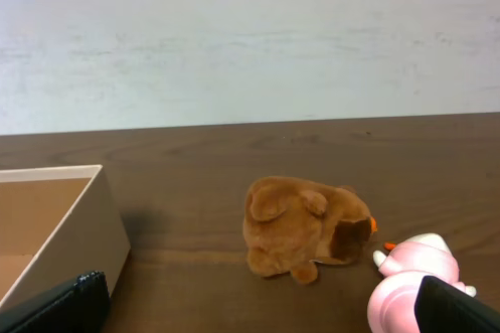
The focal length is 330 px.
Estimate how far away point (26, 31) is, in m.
0.517
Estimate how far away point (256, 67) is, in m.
0.538
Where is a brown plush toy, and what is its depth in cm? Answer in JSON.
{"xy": [308, 224], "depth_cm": 27.4}
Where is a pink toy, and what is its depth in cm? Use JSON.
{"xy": [420, 258], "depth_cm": 25.5}
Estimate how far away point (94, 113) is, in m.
0.586
